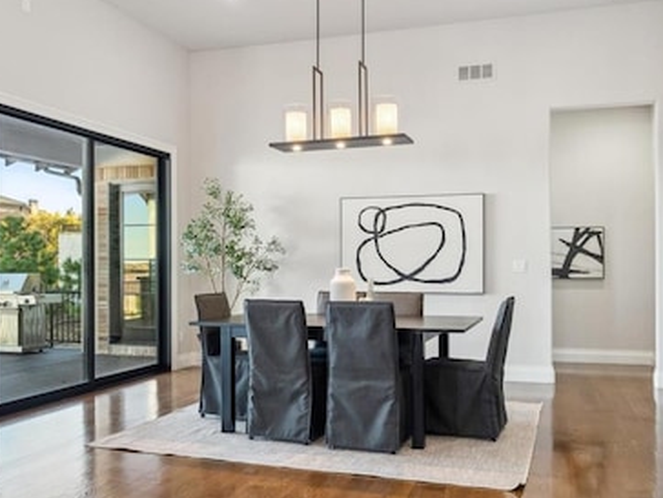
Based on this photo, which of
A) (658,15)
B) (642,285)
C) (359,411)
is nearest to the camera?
(359,411)

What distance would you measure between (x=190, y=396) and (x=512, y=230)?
3.42m

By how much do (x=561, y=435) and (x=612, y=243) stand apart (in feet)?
12.1

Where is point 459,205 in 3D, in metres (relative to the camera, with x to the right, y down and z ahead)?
(1.29, -0.44, 6.39)

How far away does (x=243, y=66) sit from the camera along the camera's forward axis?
730 centimetres

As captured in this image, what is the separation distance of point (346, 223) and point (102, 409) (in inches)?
118

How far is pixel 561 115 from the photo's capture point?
24.0 feet

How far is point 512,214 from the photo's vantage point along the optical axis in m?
6.29

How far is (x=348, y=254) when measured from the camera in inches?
266

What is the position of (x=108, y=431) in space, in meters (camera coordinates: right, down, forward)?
(-1.53, 1.25, 4.44)

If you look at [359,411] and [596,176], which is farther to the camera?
[596,176]

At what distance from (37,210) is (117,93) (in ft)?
4.92

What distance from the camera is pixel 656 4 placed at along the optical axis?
19.4ft

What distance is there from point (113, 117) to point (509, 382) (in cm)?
456

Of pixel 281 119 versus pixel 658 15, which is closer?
pixel 658 15

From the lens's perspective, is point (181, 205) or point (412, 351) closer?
point (412, 351)

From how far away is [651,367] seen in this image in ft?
22.3

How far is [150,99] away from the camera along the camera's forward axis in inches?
267

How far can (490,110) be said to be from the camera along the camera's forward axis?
6.38m

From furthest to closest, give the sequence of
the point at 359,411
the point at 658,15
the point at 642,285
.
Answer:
1. the point at 642,285
2. the point at 658,15
3. the point at 359,411

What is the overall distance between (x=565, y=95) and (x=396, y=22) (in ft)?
6.00

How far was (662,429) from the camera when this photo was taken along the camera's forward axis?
14.0 feet

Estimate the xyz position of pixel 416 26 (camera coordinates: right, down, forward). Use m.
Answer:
(0.87, -2.28, 6.58)
